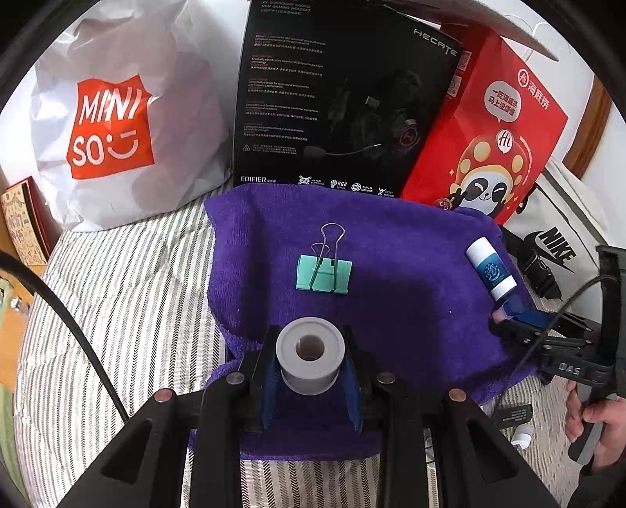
The spot at pixel (190, 314) or the spot at pixel (397, 106): which one is nearer the camera?
Answer:
the spot at pixel (190, 314)
Estimate the true distance between the spot at pixel (190, 314) and the spot at pixel (397, 106). A rough figure will do.
Answer:
about 27 centimetres
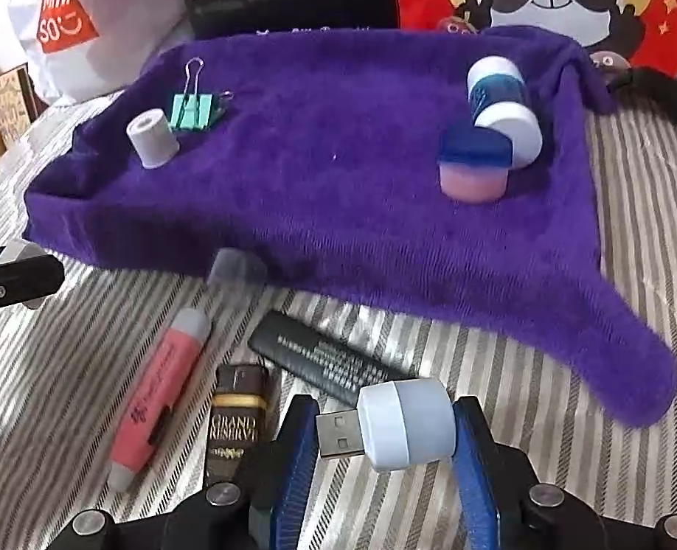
The spot at pixel (632, 282) or the spot at pixel (5, 217): which one is nearer the camera?
Answer:
the spot at pixel (632, 282)
Estimate the true distance between the spot at pixel (545, 220) and the spot at pixel (423, 365). A rough figure will do.
Answer:
about 10 centimetres
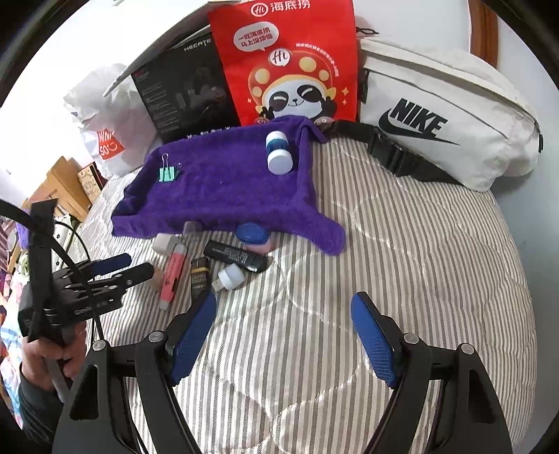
Estimate the true distance between the spot at pixel (209, 398) and the spot at pixel (363, 225). A rough figure will do.
Answer:
about 26 centimetres
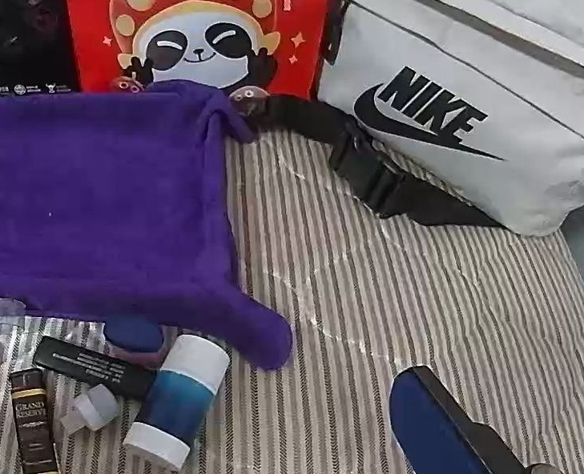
Estimate the true distance between the spot at pixel (54, 360) and the spot at pixel (396, 456). A rough figure will do.
Answer:
about 22 centimetres
